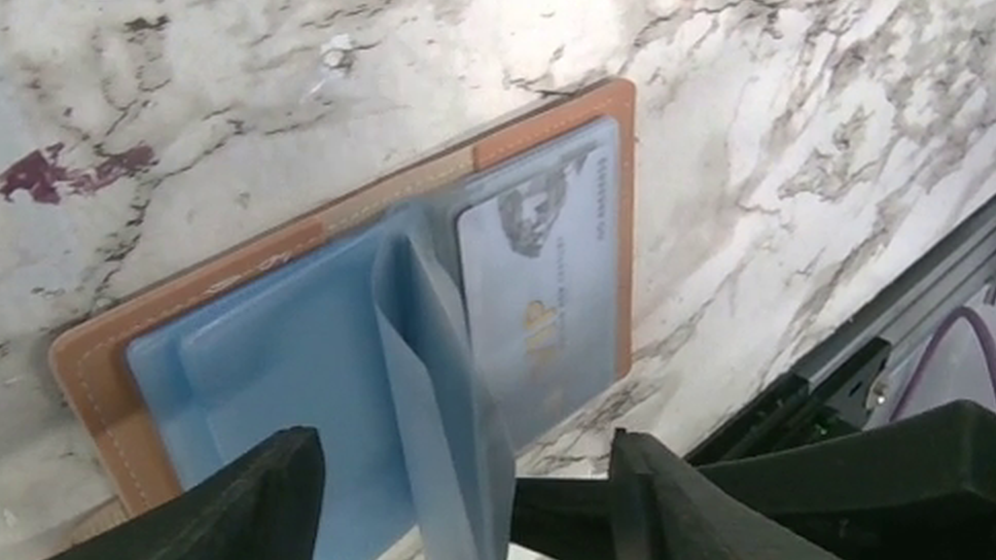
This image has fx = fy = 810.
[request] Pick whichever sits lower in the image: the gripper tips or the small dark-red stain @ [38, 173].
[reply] The gripper tips are lower in the image.
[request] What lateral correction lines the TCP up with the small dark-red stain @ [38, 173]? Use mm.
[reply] 70 millimeters to the left or so.
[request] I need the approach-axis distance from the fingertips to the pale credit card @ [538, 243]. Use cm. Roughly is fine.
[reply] Estimated 8 centimeters.
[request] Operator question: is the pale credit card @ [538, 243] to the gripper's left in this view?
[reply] no
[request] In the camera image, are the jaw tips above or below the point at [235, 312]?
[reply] In the camera image, the jaw tips are below the point at [235, 312].
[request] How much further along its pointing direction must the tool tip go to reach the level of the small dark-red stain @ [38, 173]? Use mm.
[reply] The small dark-red stain @ [38, 173] is 25 millimeters ahead.
